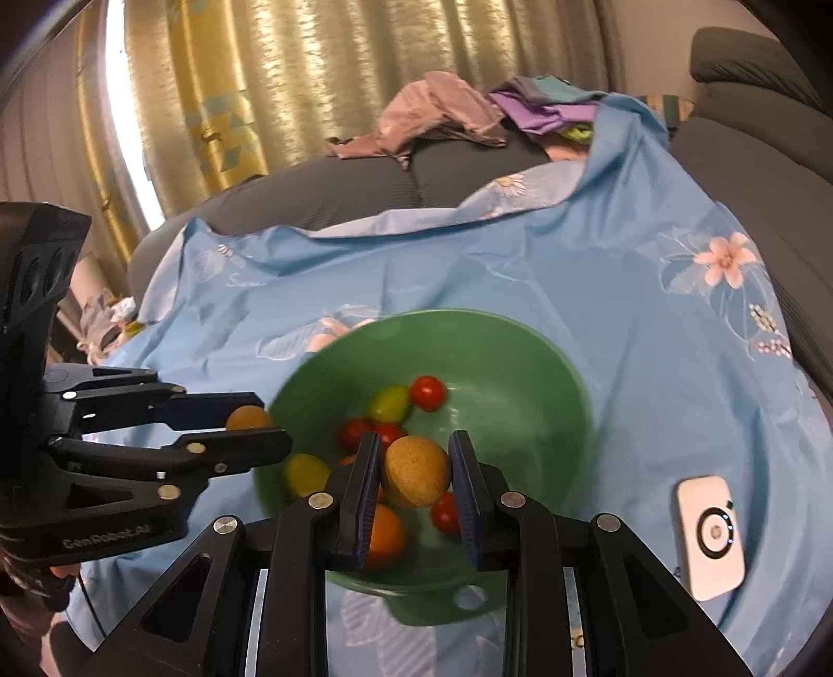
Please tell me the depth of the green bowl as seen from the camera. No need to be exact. Close to 23 cm.
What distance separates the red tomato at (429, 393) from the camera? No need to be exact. Depth: 26 cm.
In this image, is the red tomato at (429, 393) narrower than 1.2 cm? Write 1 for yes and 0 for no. 0
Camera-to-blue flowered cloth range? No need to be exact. Maybe 44 cm.
